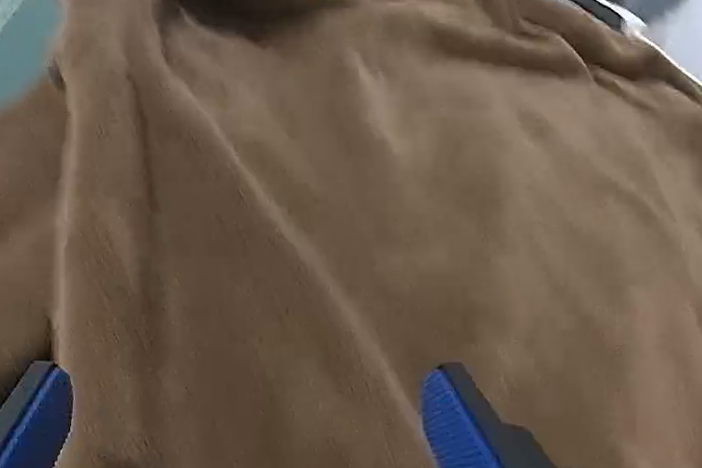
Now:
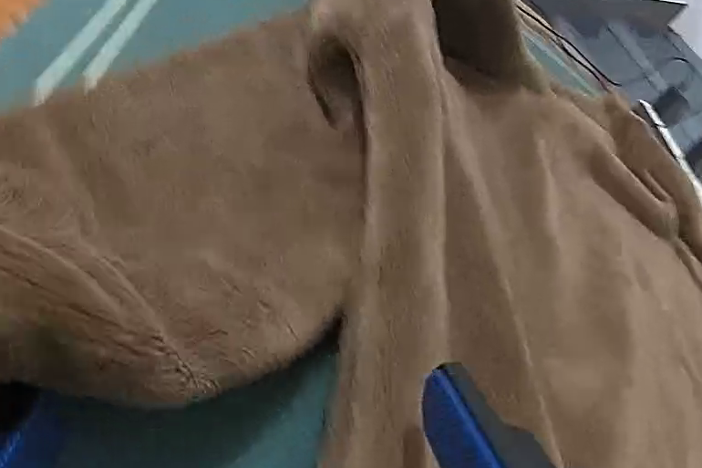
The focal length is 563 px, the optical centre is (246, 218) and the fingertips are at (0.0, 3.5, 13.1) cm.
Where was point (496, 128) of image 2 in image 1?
[296, 63]
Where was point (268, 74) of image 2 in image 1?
[34, 130]
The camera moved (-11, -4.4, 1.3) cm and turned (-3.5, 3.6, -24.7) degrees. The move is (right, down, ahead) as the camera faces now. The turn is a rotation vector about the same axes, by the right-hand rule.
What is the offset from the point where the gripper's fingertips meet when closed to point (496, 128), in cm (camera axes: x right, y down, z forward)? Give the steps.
In image 1: (296, 63)
Lens distortion: too large to triangulate
Depth by eye ≈ 32.3 cm
Right of the camera ≈ 15.6 cm
Down from the camera ≈ -5.6 cm
Offset = (right, down, depth) − fingertips = (15.6, -5.6, 32.3) − (0.0, 3.5, 13.1) = (15.6, -9.1, 19.2) cm
Would the fingertips close on that exact spot? no
